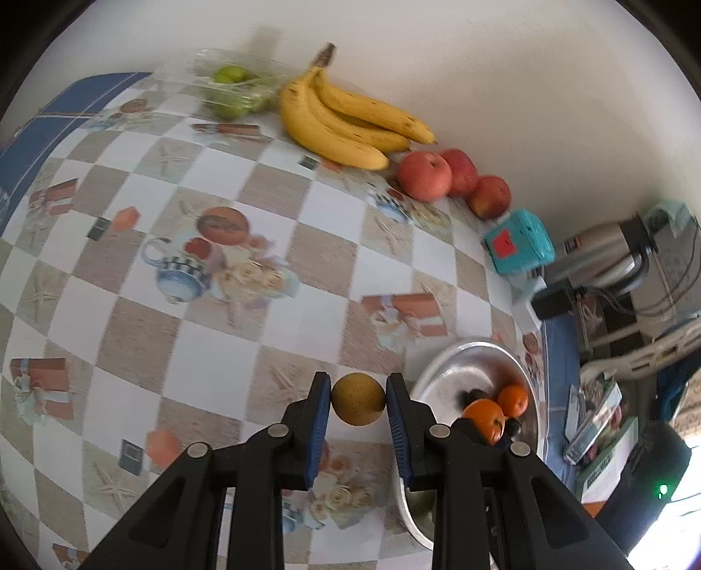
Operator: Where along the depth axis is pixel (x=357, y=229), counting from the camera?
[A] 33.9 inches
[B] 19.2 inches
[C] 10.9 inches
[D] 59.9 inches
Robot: C
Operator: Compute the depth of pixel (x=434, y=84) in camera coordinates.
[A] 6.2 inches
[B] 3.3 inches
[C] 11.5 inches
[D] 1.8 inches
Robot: C
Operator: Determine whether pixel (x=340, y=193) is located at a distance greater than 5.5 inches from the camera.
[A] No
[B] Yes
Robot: B
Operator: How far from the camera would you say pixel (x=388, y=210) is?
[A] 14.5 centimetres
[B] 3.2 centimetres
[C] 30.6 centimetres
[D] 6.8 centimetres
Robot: C
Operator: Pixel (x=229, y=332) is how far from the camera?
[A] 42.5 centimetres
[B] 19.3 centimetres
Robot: B
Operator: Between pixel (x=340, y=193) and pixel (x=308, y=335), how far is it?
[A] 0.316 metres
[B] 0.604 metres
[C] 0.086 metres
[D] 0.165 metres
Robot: D
